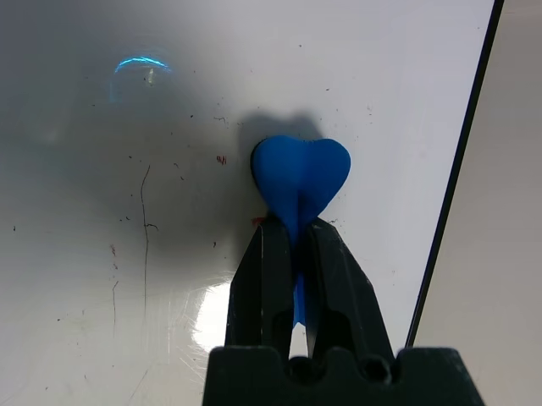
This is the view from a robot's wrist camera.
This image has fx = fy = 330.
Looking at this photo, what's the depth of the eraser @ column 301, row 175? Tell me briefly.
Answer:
It's 12.0cm away.
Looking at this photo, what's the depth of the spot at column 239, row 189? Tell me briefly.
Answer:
It's 13.3cm away.
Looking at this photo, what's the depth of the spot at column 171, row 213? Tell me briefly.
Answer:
It's 12.6cm away.
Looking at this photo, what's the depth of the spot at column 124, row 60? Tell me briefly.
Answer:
It's 11.0cm away.
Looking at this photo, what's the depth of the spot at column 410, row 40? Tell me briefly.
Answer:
It's 14.3cm away.
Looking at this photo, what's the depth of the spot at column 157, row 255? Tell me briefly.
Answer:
It's 12.8cm away.
